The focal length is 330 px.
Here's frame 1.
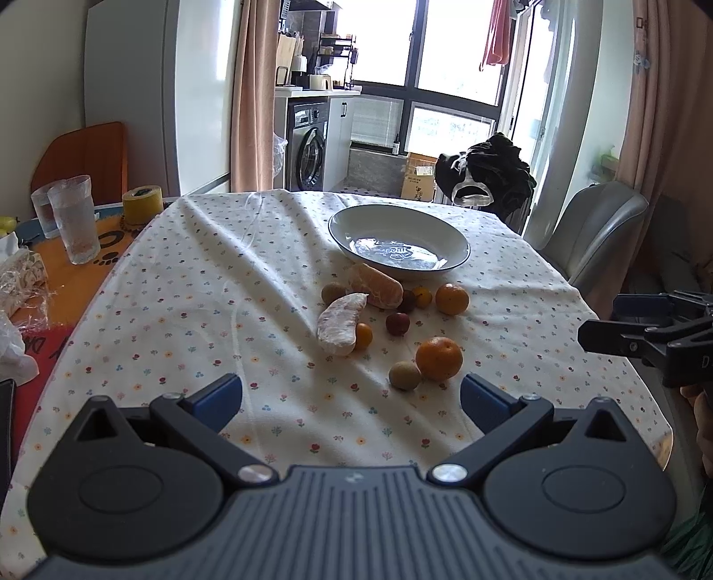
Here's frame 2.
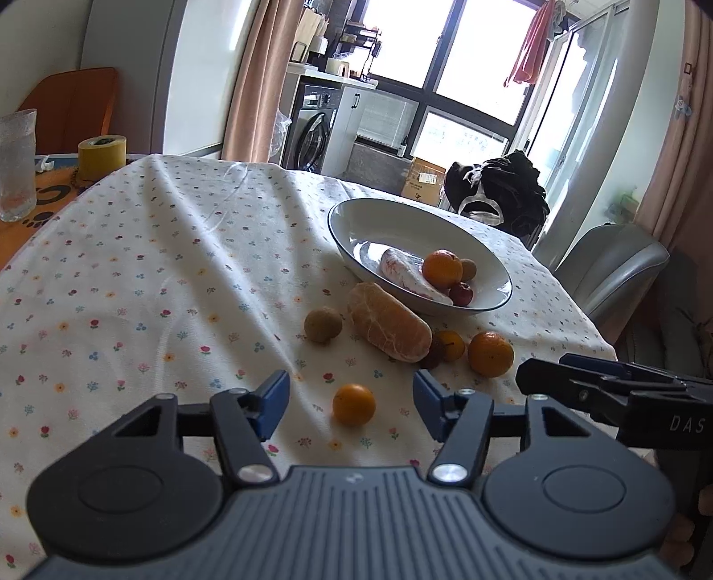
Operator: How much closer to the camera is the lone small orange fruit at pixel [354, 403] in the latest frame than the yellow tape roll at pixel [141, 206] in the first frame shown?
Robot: 30.6 centimeters
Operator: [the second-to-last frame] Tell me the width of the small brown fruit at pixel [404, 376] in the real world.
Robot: 3.0 centimeters
